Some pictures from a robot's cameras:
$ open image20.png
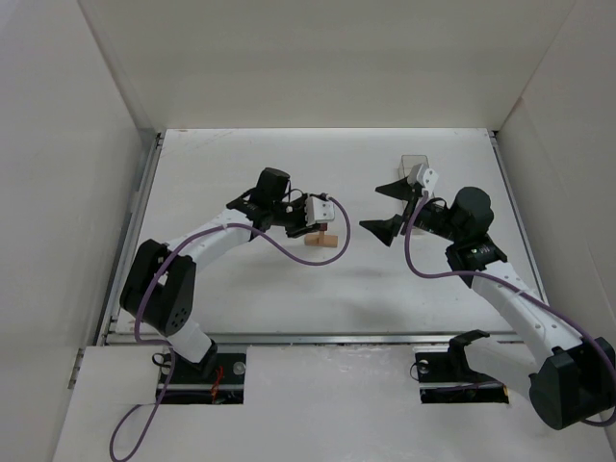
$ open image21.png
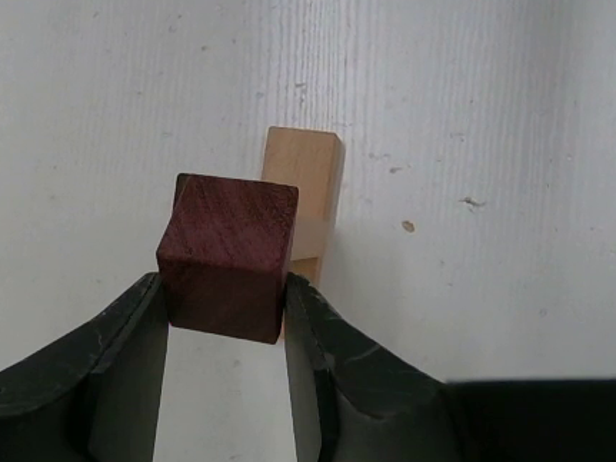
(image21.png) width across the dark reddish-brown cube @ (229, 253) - 3.0cm.
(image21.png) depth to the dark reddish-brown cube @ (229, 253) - 12.7cm.
